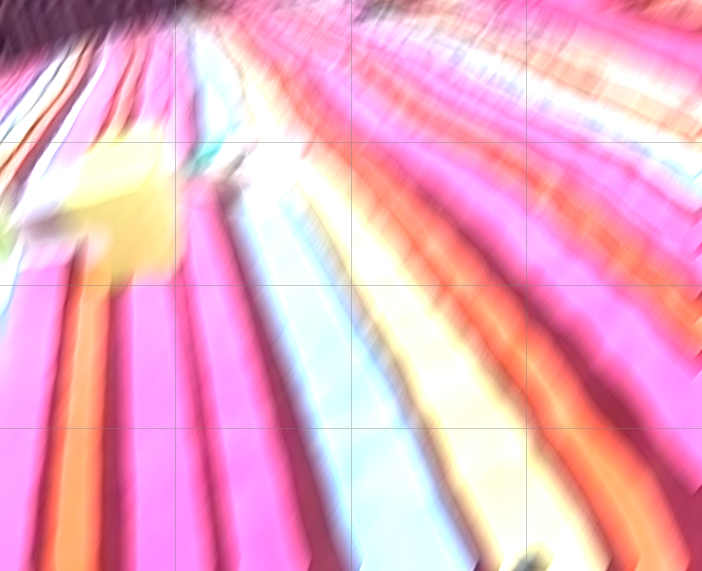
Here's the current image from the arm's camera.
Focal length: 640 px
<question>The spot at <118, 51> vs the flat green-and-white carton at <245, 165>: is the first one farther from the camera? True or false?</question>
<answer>true</answer>
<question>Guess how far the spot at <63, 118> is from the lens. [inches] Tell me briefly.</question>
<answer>Estimated at 26.4 in.</answer>
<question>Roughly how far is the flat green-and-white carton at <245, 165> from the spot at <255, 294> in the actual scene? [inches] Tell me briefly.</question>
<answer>4.5 in or so.</answer>
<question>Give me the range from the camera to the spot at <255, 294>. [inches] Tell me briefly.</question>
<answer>11.5 in or so.</answer>
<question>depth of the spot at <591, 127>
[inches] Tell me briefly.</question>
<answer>Around 17.2 in.</answer>
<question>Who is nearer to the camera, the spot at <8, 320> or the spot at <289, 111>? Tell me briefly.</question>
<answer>The spot at <8, 320> is closer.</answer>
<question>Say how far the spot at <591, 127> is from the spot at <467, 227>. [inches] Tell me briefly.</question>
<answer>Somewhere around 7.3 in.</answer>
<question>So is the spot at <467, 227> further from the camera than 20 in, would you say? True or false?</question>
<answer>false</answer>
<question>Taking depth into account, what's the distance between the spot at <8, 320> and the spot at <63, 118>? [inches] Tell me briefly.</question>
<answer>They're about 17.7 in apart.</answer>
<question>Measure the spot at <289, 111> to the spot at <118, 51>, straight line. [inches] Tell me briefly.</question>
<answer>Best guess: 28.6 in.</answer>
